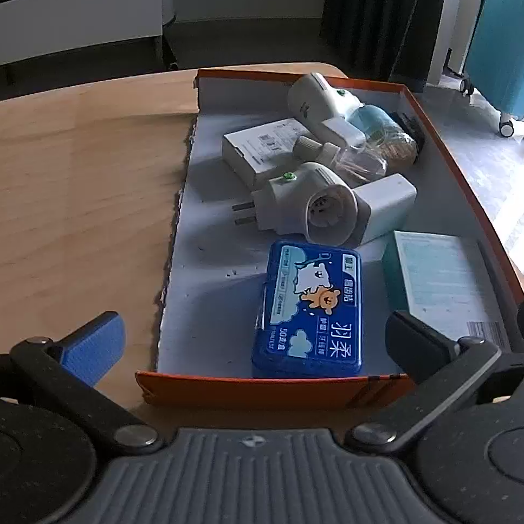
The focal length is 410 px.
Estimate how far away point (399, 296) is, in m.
0.24
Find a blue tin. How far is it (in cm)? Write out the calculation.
Position in the image: (306, 314)
Endpoints: (261, 309), (362, 311)
Apparent size = √((362 - 261)² + (311 - 309)²) = 101 px
Physical size ≈ 5.5 cm
Distance = focal length × physical size / apparent size = 410 × 5.5 / 101 = 22.3 cm
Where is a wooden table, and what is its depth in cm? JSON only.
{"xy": [14, 205], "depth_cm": 30.2}
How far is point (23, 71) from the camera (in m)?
1.29
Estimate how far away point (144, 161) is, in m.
0.35
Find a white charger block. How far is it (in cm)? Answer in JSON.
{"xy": [386, 205], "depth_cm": 27.2}
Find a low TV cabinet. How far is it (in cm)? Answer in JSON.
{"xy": [69, 10], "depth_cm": 94.5}
